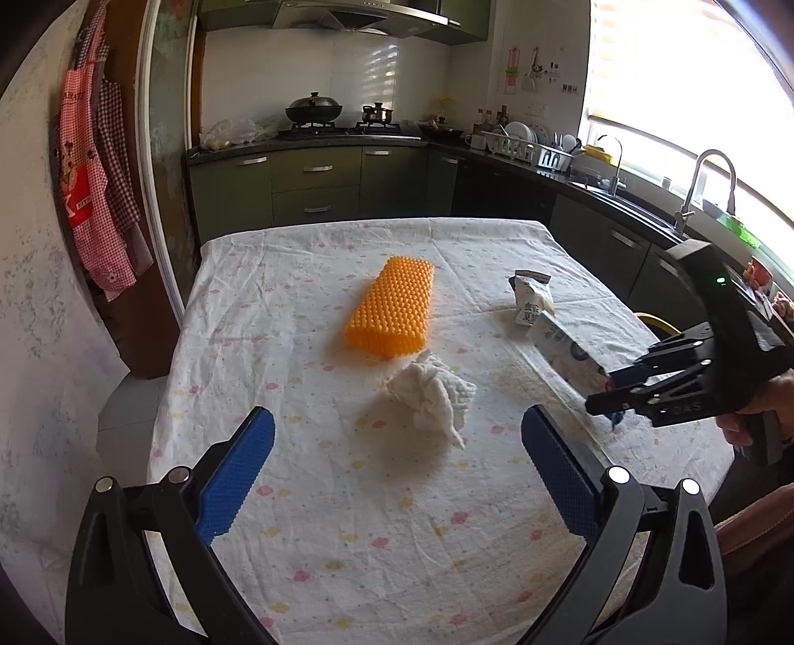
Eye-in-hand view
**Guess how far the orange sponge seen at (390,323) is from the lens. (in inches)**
9.9 inches

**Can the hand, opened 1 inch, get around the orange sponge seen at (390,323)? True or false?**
false

